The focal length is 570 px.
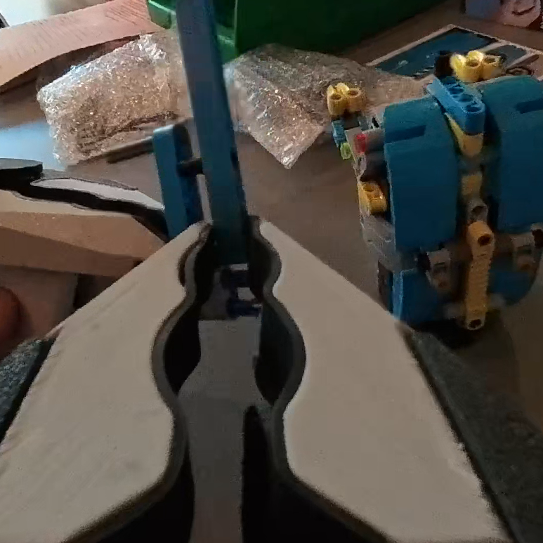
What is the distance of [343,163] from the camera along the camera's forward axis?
1.354 feet

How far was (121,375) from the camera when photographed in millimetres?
85

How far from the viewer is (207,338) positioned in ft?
1.021

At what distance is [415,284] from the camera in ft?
0.799

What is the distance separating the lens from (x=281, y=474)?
71 millimetres

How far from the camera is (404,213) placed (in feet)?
0.722
